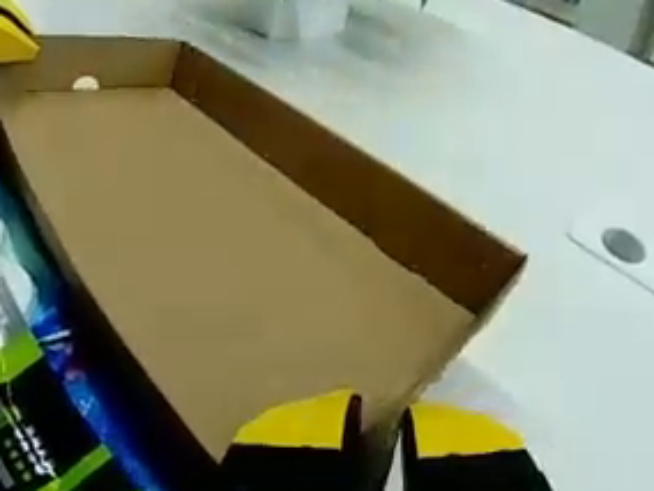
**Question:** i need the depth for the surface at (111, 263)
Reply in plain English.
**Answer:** The depth of the surface at (111, 263) is 18.3cm.

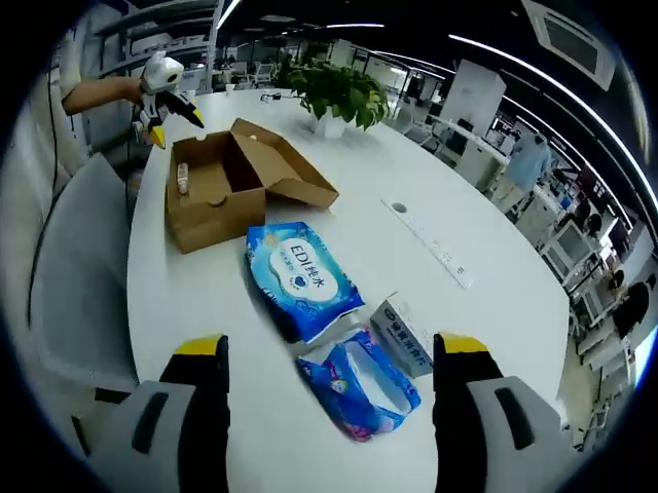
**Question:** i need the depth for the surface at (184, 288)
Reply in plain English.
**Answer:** The depth of the surface at (184, 288) is 26.4cm.

